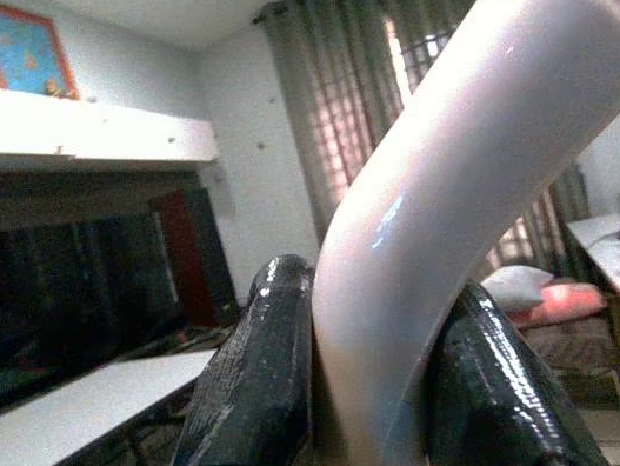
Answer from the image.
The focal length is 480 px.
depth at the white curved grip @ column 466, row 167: 0.06 meters
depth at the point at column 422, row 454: 0.07 meters
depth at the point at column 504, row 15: 0.06 meters
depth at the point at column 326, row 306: 0.07 meters
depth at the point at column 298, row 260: 0.09 meters
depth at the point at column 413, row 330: 0.07 meters
